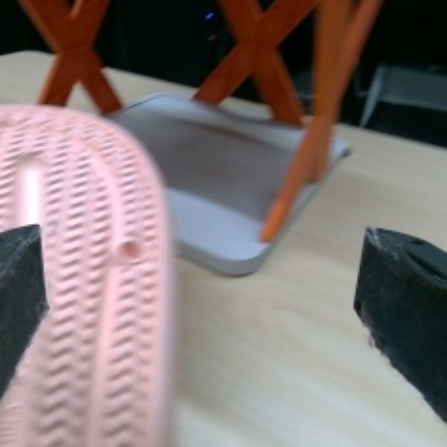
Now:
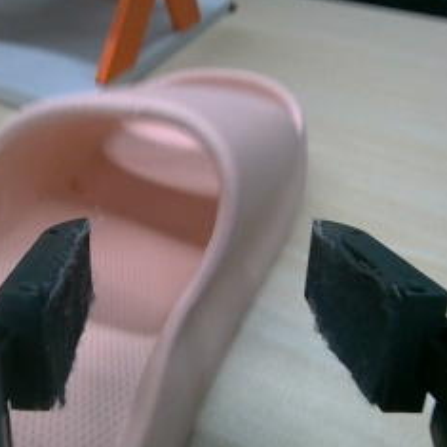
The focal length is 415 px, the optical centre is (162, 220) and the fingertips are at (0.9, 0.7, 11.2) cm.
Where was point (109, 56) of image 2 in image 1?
[276, 218]
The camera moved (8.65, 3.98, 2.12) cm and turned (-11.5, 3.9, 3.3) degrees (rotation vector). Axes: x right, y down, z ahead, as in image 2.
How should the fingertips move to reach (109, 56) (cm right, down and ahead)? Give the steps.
In image 1: (276, 218)
Lens distortion: small
With the camera's turn undone = (276, 218) rotated by (11.5, -3.9, -3.3) degrees = (246, 128)
Shift in x = 246 - 109 = 137 px
Pixels from centre = 246 - 162 = 84 px
Depth = (focal length · move right - pixels from centre · move ahead) / shift = (415 · 8.65 - 84 · 2.12) / 137 = (3589.75 - 178.08) / 137 = 3411.67 / 137 = 24.9 cm
Right of the camera = (x - centre x) · depth / focal length = (109 - 162) · 24.9 / 415 = -3.2 cm
Down from the camera = (y - centre y) · depth / focal length = (56 - 220) · 24.9 / 415 = -9.8 cm
From the fingertips = (right, down, depth) - fingertips = (-3.2, -9.8, 24.9) - (0.9, 0.7, 11.2) = (-4.1, -10.5, 13.7) cm
Between the fingers? no
